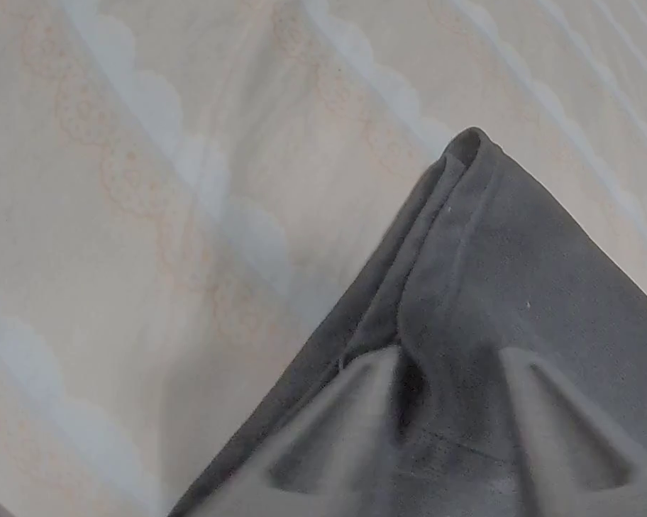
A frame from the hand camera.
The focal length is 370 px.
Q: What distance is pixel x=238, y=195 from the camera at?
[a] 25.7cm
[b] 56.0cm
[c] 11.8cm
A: [c] 11.8cm
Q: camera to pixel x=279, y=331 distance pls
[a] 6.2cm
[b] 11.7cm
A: [b] 11.7cm
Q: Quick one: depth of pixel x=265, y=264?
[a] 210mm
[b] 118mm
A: [b] 118mm
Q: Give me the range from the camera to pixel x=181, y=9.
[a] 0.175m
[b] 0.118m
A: [b] 0.118m
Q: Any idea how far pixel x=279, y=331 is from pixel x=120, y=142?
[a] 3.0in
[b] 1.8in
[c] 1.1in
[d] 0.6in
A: [a] 3.0in
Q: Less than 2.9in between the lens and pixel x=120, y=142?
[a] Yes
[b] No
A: [b] No
